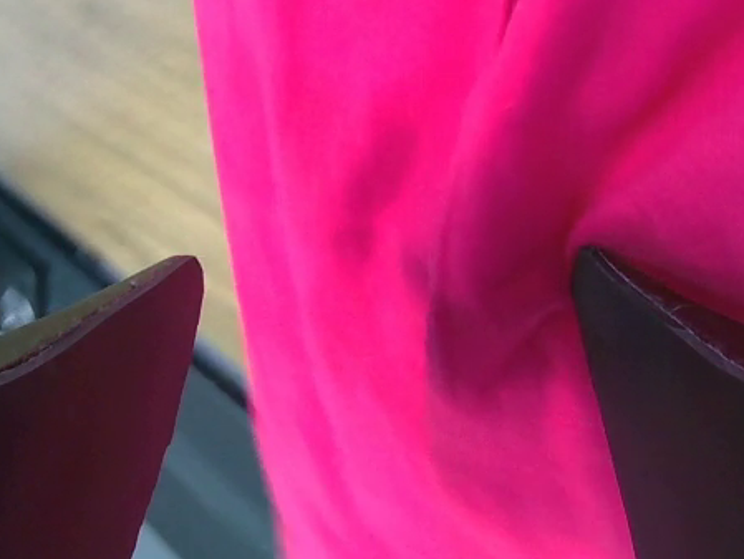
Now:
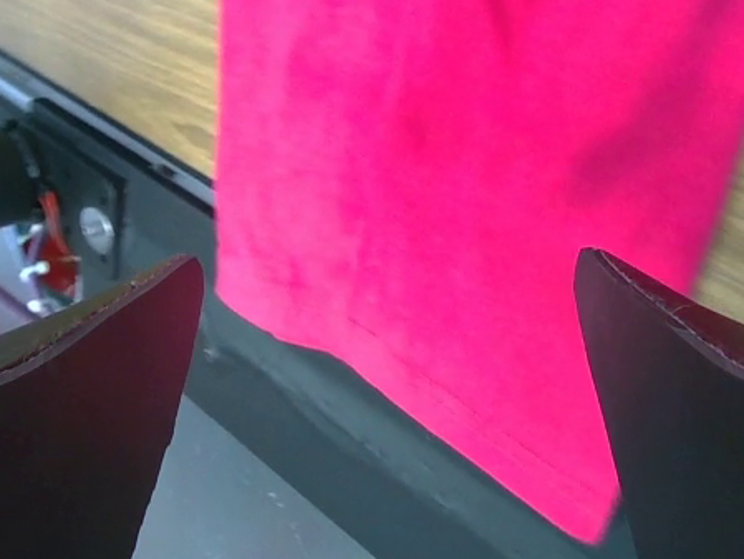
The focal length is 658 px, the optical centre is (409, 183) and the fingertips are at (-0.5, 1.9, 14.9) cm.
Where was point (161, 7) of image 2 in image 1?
[76, 91]
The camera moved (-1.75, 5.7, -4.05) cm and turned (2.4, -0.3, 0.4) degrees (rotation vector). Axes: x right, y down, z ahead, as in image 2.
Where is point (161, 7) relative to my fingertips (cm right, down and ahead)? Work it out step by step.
Same point in image 1: (76, 91)
Lens distortion: small
Corrected for the turn = (76, 91) rotated by (-2.4, 0.3, -0.4) degrees = (81, 121)
Shift in y = 121 - 7 = 114 px
Pixels from centre = 121 - 183 = -62 px
Depth = (focal length · move down - pixels from centre · move ahead) / shift = (658 · 5.7 - (-62) · (-4.05)) / 114 = (3750.6 - 251.1) / 114 = 3499.5 / 114 = 30.7 cm
Right of the camera ≈ -11.7 cm
Down from the camera ≈ -8.3 cm
From the fingertips = (right, down, depth) - fingertips = (-11.7, -8.3, 30.7) - (-0.5, 1.9, 14.9) = (-11.2, -10.2, 15.8) cm
Between the fingers? no
